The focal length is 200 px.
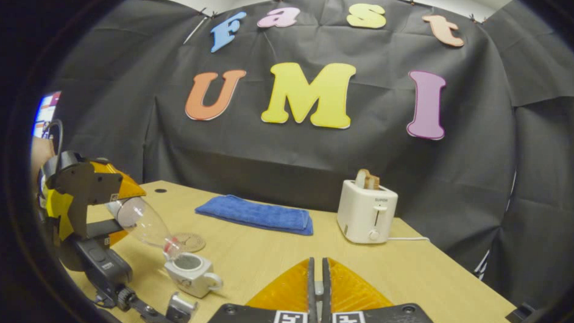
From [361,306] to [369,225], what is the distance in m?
0.438

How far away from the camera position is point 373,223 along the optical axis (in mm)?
447

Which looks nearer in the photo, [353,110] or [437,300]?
[437,300]

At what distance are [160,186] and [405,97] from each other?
3.766 feet

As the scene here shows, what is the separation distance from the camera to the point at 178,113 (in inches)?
35.81

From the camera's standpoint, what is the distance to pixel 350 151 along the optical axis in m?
0.681

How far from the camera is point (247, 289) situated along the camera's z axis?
0.260 meters

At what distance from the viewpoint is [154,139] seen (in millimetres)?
923

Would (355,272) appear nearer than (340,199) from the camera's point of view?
Yes

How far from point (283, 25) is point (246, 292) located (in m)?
1.186

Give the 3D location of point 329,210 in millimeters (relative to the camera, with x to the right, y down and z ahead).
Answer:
(166, 219, 738)

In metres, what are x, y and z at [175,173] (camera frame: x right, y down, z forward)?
(-0.601, 0.064, 0.931)

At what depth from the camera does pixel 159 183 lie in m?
0.857

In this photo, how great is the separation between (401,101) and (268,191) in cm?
64.4

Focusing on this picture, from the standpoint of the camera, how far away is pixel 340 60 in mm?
707

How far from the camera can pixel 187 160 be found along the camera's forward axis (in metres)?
0.888

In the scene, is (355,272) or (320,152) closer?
(355,272)

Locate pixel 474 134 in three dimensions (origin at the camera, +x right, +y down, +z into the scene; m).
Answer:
(0.674, -0.129, 0.469)

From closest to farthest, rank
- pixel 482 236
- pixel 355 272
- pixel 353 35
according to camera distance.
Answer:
pixel 355 272
pixel 482 236
pixel 353 35

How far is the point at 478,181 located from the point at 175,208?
109.3 cm

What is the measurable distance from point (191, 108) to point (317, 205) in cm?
81.3

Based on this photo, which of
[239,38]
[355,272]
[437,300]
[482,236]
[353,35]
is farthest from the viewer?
[239,38]

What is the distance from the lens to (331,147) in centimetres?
70.5
